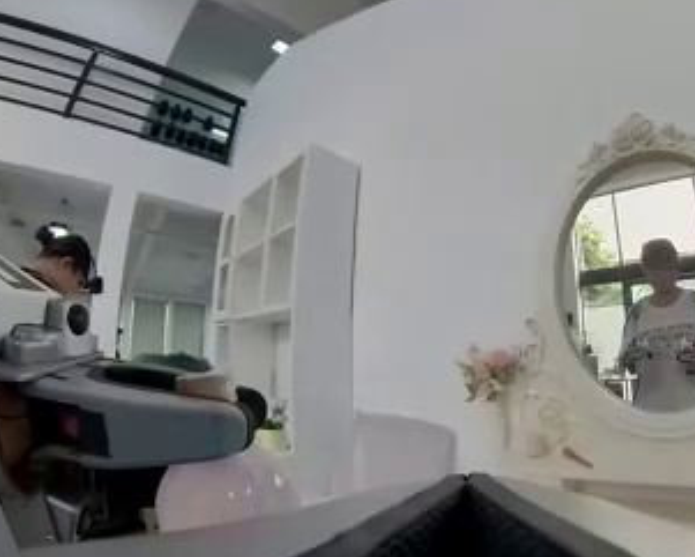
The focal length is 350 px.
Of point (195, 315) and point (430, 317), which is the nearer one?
point (430, 317)

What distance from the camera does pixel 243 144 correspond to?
3.595m

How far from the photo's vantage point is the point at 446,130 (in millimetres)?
1186

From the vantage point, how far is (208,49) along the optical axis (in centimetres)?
421.8

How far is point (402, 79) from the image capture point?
1.510 m

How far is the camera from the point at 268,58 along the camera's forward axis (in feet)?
14.675

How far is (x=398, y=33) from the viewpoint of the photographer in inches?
65.73

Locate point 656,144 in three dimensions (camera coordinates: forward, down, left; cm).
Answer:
(56.2, -33.0, -66.8)

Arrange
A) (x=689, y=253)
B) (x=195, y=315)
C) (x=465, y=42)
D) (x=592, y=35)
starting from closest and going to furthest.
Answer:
(x=689, y=253)
(x=592, y=35)
(x=465, y=42)
(x=195, y=315)

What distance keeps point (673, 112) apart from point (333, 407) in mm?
1440

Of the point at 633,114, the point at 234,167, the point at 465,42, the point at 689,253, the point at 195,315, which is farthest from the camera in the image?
the point at 195,315

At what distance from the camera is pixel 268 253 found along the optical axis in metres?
1.600

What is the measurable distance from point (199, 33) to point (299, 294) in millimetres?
4662

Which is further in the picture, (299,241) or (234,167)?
(234,167)

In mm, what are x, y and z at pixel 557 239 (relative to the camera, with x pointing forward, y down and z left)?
(743, -105, -500)

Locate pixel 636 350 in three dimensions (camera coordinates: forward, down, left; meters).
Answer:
(0.570, 0.154, -0.609)

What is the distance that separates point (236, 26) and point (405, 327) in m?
5.087

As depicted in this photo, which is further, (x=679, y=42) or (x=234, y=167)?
(x=234, y=167)

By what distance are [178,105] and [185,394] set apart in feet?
15.151

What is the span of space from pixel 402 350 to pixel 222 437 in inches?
41.35

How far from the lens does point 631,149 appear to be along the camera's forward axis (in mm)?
611

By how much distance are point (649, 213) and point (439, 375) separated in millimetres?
741

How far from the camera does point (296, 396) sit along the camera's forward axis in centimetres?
125.6
